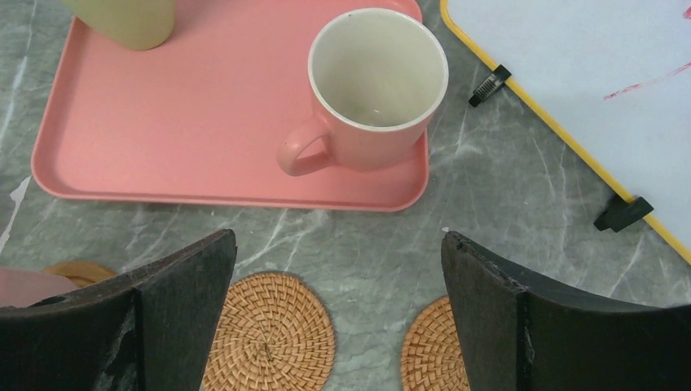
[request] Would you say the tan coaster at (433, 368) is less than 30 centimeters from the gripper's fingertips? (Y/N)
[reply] Y
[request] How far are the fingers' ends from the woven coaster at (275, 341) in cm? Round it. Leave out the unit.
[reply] 14
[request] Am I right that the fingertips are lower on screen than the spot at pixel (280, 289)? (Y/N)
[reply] N
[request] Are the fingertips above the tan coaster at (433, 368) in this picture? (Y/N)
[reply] Y
